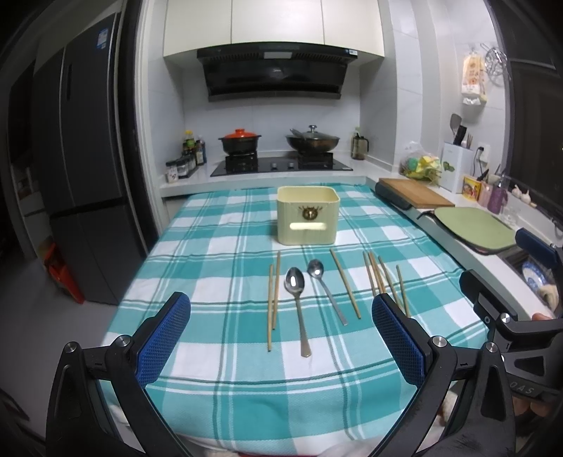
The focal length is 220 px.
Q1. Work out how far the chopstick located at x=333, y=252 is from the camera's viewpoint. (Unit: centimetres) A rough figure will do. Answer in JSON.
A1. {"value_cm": 54}

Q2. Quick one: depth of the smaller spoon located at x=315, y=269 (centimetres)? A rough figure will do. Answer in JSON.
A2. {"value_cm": 47}

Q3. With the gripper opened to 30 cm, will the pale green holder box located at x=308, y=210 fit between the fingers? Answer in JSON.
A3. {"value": true}

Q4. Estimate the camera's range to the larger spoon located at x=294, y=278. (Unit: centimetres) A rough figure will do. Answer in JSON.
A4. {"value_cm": 43}

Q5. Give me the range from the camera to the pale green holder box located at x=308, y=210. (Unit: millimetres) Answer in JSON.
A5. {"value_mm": 529}

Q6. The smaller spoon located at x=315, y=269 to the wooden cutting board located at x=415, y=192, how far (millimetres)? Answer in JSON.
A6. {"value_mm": 586}

